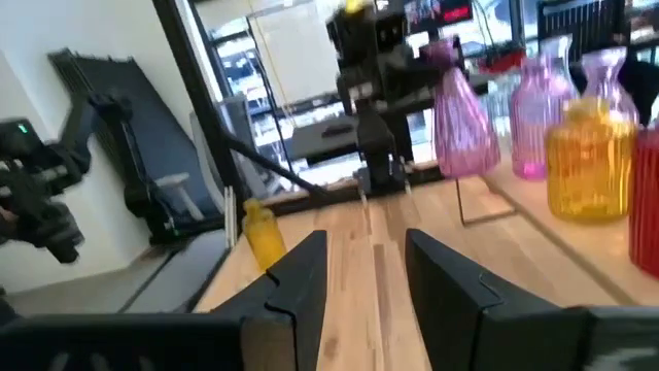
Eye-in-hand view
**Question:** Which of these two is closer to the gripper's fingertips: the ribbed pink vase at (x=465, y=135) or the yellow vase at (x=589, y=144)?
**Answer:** The yellow vase

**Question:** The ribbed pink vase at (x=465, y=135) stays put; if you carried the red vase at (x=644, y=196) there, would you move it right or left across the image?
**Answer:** Left

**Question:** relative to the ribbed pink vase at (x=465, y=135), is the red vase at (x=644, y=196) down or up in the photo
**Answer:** Down

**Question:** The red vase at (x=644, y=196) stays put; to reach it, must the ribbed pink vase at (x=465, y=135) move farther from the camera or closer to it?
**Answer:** Closer

